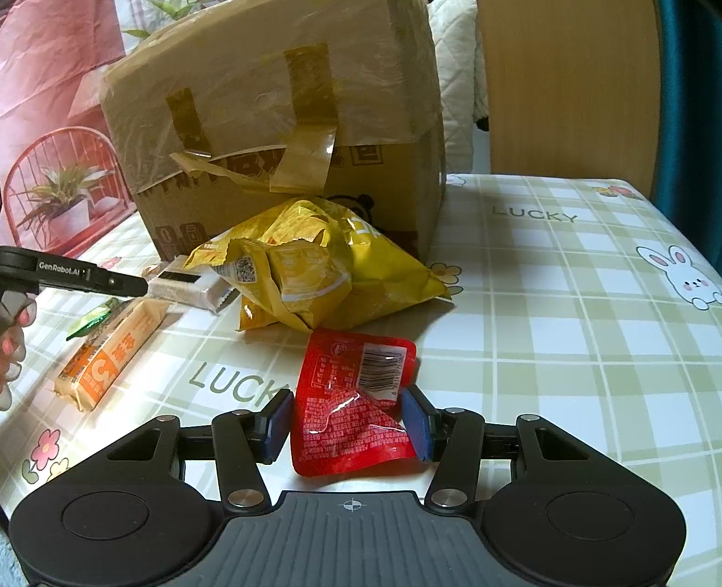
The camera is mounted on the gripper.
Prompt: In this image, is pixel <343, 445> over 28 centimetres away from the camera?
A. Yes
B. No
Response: B

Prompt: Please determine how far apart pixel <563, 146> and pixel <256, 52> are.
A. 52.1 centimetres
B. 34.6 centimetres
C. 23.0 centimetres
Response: A

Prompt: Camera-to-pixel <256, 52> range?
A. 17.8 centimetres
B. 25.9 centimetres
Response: A

